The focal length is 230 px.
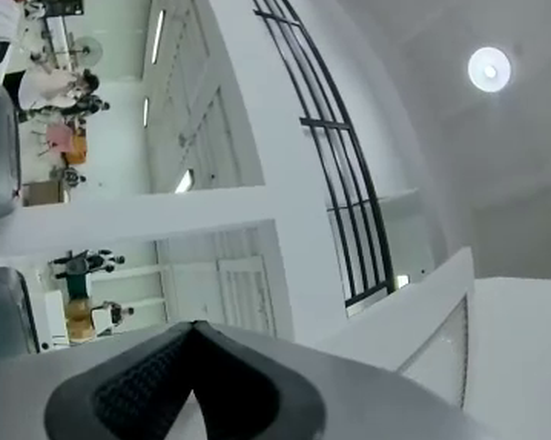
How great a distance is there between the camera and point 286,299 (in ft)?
4.636

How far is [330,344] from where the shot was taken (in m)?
1.302

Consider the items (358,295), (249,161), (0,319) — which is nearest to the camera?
(0,319)

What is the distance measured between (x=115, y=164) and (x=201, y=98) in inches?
190.41

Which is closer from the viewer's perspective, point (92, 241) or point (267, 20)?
point (92, 241)

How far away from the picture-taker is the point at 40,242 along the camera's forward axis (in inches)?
27.55

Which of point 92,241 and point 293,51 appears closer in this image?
point 92,241

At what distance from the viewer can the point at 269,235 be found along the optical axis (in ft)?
4.885

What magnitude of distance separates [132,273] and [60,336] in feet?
12.779

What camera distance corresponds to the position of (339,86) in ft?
10.238

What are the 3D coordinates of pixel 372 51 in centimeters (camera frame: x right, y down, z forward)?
(168.2, -254.8, 326.7)

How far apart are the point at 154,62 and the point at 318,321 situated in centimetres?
507.7

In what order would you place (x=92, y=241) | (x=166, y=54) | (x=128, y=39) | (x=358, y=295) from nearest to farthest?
(x=92, y=241)
(x=358, y=295)
(x=166, y=54)
(x=128, y=39)

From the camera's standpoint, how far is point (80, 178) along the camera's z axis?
4.806 meters

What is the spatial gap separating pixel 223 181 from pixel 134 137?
17.364 feet

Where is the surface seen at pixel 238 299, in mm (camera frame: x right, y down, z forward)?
(-362, 855, 2427)

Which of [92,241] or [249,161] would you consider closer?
[92,241]

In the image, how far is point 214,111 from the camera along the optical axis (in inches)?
98.00

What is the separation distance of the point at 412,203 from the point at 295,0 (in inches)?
155.25

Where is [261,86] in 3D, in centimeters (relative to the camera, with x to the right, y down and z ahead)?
(-5.6, -100.2, 163.4)

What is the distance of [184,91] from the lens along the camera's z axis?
3.200m

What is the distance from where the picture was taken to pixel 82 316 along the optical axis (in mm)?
4114

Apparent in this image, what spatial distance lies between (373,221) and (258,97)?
61.63 inches
